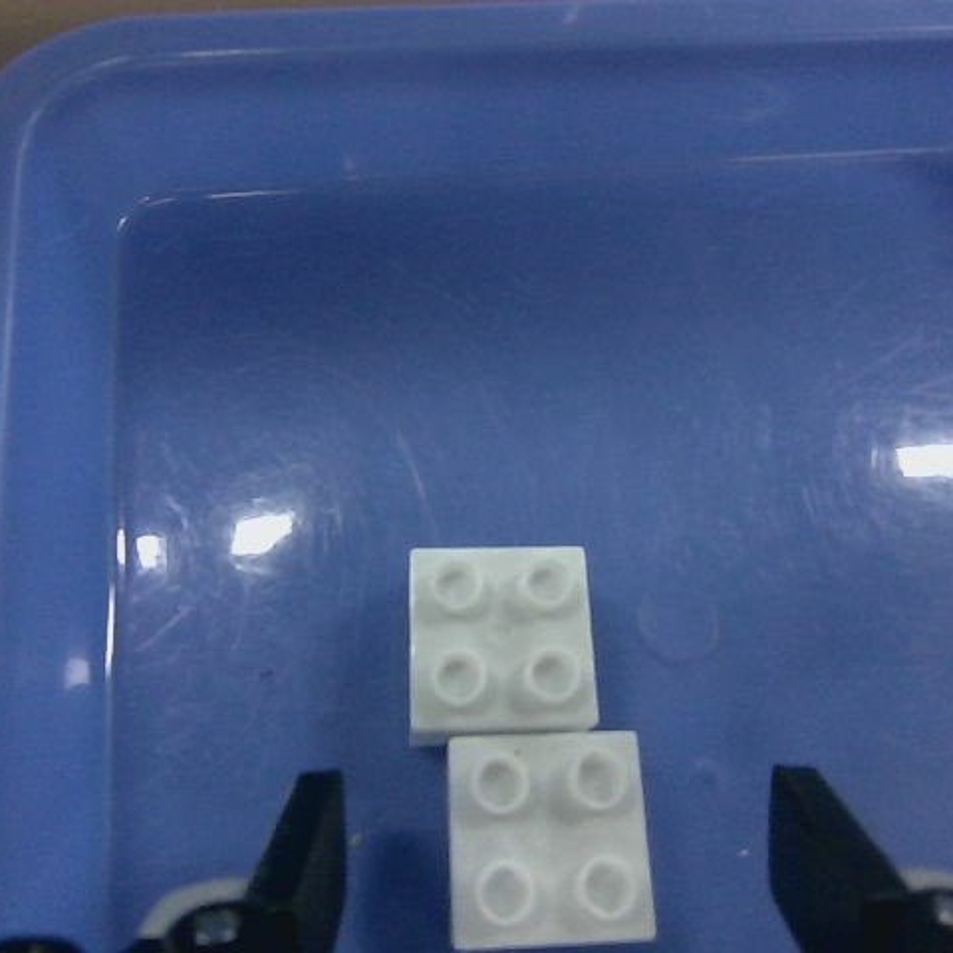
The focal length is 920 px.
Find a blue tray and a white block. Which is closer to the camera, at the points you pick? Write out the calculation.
Blue tray: at (723, 296), depth ≈ 21.9 cm
White block: at (550, 854), depth ≈ 14.9 cm
Depths: 14.9 < 21.9
Answer: white block
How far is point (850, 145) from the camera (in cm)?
23.8
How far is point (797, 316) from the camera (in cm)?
21.8
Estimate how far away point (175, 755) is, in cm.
17.0
